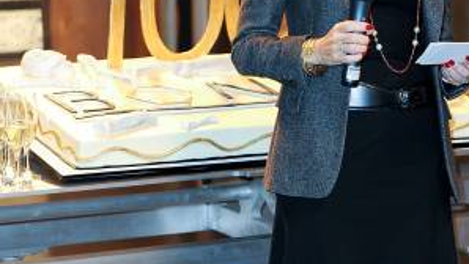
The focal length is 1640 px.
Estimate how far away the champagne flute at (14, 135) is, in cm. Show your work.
Edge pixels: (9, 94), (9, 189)
Real span ≈ 19.7 cm
Span in pixels = 189 - 94 = 95 px
Depth = focal length · real span / span in pixels = 1640 · 19.7 / 95 = 340.1 cm
